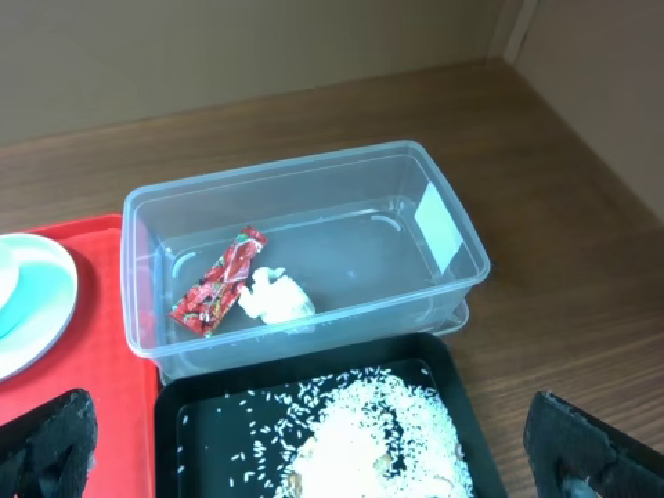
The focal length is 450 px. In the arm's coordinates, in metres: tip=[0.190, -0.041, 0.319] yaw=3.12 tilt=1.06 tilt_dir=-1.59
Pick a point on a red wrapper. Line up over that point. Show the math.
Red wrapper: at (198, 311)
Going straight down, the gripper lands: below the picture
Gap right in the picture ≈ -0.112 m
Gap up in the picture ≈ 0.188 m
Picture right, in the arm's axes = (cos(yaw), sin(yaw)) = (cos(3.12), sin(3.12)) = (-1.000, 0.022)
Picture up, in the arm's axes = (-sin(yaw), cos(yaw)) = (-0.022, -1.000)
Move = gap right × picture right + gap up × picture up = -0.112 × (-1.000, 0.022) + 0.188 × (-0.022, -1.000) = (0.108, -0.190) m
Target = tip + move = (0.190, -0.041) + (0.108, -0.190) = (0.298, -0.231) m
Distance to move = √(0.108² + (-0.190)²) = 0.219 m
Lined up to begin with (within 0.02 m)? 0.219 ≥ 0.02, so no
